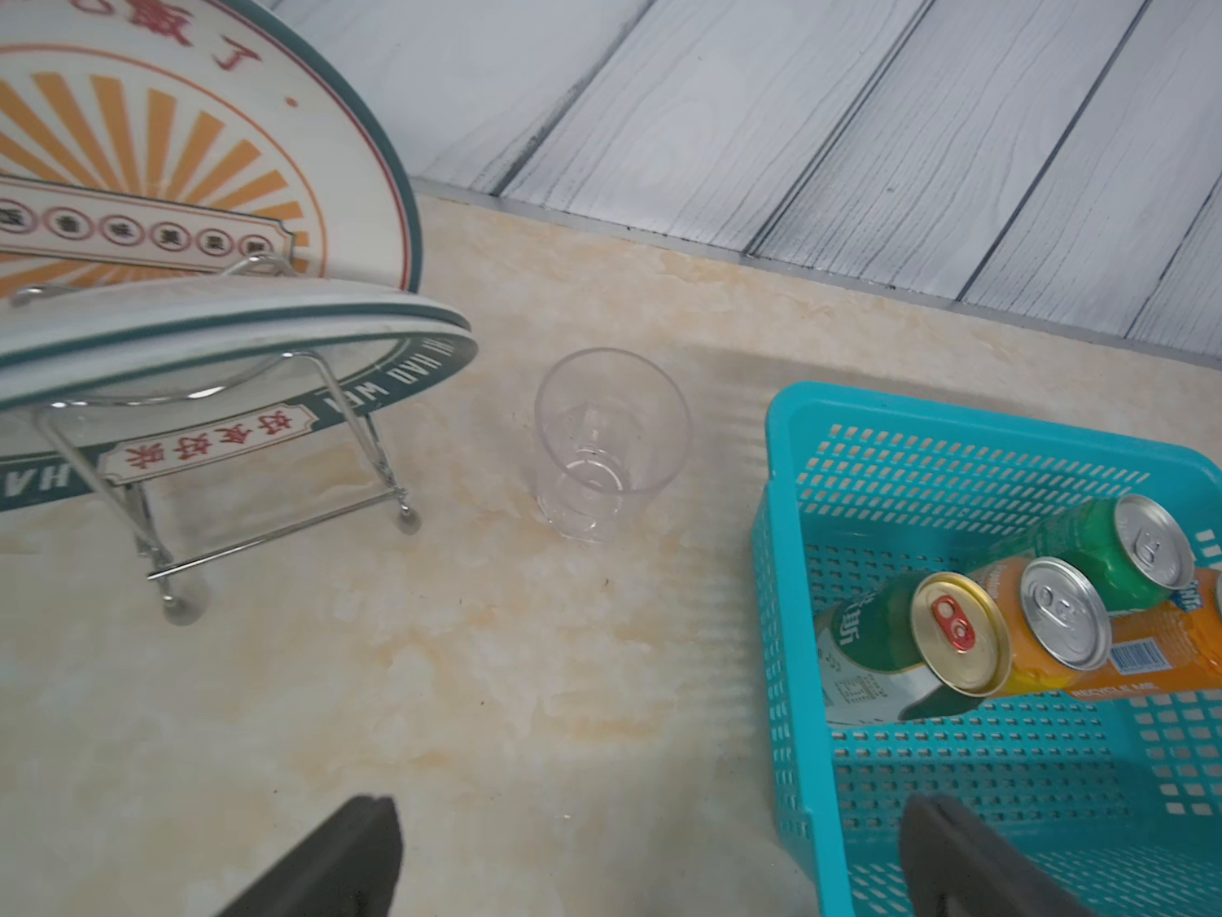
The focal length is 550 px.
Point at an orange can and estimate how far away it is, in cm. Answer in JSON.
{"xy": [1215, 639], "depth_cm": 29.6}
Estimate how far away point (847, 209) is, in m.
0.47
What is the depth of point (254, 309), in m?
0.13
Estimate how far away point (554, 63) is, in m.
0.37
